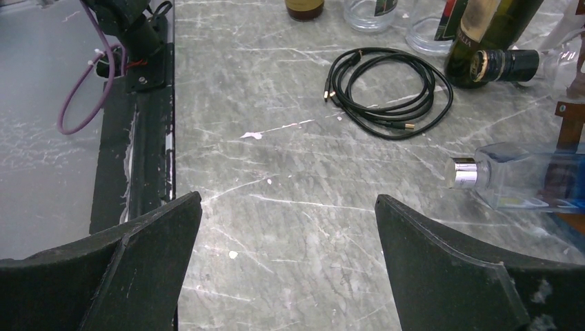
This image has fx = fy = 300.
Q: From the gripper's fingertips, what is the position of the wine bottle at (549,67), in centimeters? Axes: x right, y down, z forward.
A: (23.4, -10.7, 12.0)
